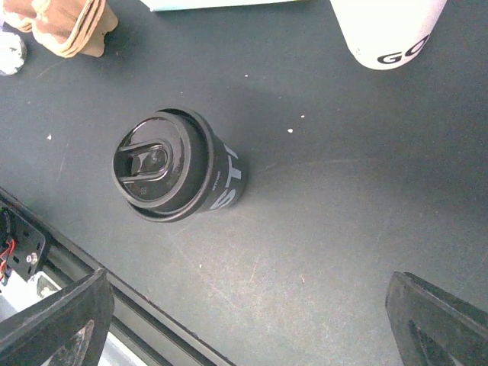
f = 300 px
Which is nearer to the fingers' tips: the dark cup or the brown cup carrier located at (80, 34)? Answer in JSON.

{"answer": "dark cup"}

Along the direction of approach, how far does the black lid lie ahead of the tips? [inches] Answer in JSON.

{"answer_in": 5}

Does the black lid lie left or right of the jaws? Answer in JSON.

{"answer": "left"}

